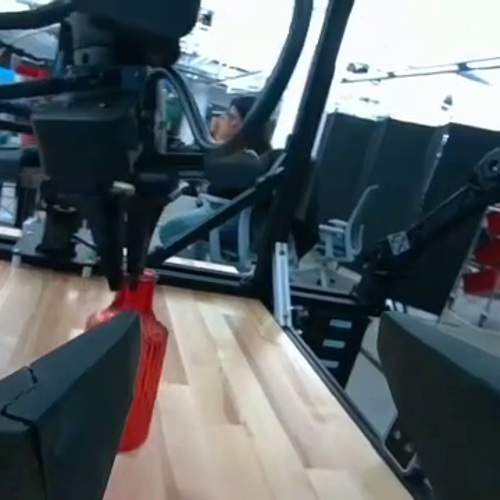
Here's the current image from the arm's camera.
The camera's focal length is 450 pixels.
How far forward of the tool tip is the red vase at pixel <134, 299>, along the tool axis in centimetres? Number only.
Answer: 18.9
From the wrist camera, does the red vase at pixel <134, 299> show up left or right of the gripper?
Answer: left
